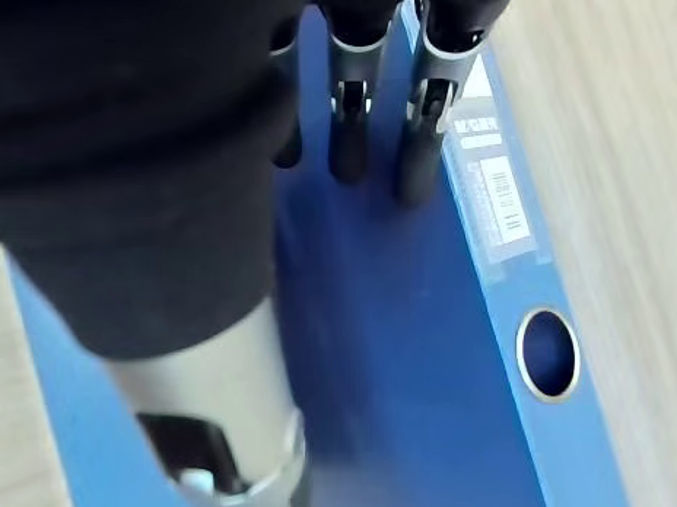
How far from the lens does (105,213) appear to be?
48 mm

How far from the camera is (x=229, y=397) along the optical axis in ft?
0.222

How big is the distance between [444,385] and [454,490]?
37mm

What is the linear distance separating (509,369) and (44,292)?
4.60 inches

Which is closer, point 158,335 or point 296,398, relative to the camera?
point 158,335

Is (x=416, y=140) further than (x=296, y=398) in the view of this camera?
No

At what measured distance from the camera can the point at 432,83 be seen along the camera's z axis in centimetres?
11.0

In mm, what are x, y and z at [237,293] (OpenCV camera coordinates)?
(-15, 6, 64)

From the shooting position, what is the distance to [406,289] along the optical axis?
144 mm

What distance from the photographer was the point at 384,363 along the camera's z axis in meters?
0.158

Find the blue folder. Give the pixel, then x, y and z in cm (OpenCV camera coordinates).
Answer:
(431, 360), at (2.9, 3.4, 14.3)

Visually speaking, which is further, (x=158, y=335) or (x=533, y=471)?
(x=533, y=471)

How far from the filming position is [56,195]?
0.149ft

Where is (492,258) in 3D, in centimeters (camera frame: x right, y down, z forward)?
(4.5, 0.2, 13.4)

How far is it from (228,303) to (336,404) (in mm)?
131

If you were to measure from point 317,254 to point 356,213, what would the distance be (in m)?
0.028

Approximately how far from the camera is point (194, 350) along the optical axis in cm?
6.0

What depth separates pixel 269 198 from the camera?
0.206 ft
